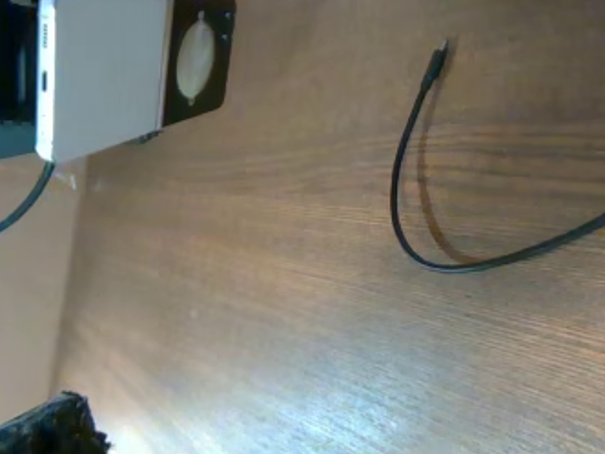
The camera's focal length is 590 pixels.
The surface at x=507, y=77 appears at a camera distance of 317 mm.
Of the surface at x=113, y=236 and the surface at x=478, y=427, the camera is closer to the surface at x=478, y=427.
Between the surface at x=334, y=350 and the surface at x=55, y=217, the object deeper in the scene is the surface at x=55, y=217.
Relative to the camera, the surface at x=157, y=19 sits at a depth of 299 mm.
Measured from the camera, the surface at x=350, y=369 is 397 mm away.
The surface at x=350, y=369 and the surface at x=334, y=350 are 22 mm apart.
Between the surface at x=157, y=19 and the surface at x=55, y=217, the distance is 761 mm.
